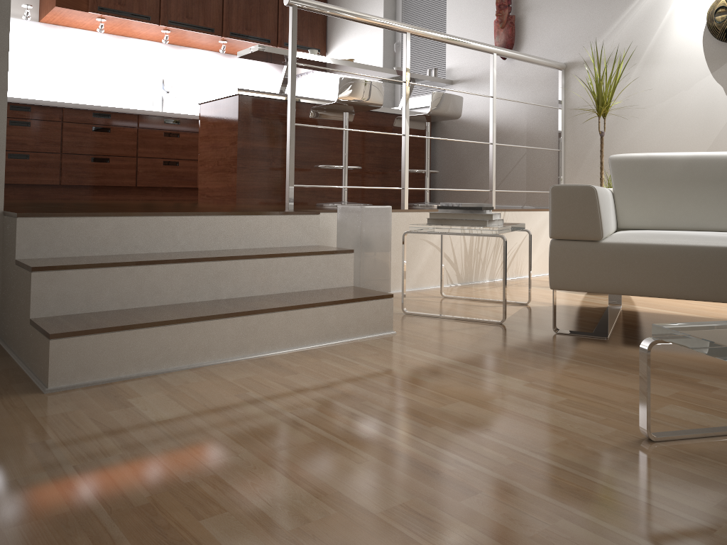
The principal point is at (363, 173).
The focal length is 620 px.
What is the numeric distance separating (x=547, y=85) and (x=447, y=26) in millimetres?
1201

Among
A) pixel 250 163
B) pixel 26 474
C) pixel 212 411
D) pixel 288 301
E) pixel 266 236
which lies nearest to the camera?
pixel 26 474

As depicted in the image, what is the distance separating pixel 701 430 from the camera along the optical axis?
1.40 metres

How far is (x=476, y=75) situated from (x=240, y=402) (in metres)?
4.00

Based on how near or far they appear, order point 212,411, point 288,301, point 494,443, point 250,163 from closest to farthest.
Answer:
point 494,443
point 212,411
point 288,301
point 250,163

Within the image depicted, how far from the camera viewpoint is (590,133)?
4.29m

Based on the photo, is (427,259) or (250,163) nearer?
(427,259)

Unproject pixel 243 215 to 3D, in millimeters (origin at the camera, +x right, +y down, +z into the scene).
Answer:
(-493, 173, 2547)

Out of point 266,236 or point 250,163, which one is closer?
point 266,236

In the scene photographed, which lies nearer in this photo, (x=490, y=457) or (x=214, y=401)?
(x=490, y=457)

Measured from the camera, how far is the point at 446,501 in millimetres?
1075

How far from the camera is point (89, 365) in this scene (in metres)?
1.69

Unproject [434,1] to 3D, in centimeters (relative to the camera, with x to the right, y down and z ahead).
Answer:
(66, -158, 572)

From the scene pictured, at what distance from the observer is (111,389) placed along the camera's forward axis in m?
1.66

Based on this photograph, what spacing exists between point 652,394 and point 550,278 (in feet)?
2.16

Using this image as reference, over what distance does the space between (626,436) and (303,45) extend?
569cm

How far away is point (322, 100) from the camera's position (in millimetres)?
4649

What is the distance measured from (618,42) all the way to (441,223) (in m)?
2.21

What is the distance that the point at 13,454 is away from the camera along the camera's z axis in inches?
48.7

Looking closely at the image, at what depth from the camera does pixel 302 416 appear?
1.47 m

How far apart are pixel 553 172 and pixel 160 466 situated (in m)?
3.80

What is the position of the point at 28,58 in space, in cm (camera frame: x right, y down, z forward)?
(-298, -102, 551)

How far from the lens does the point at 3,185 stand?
2225 millimetres
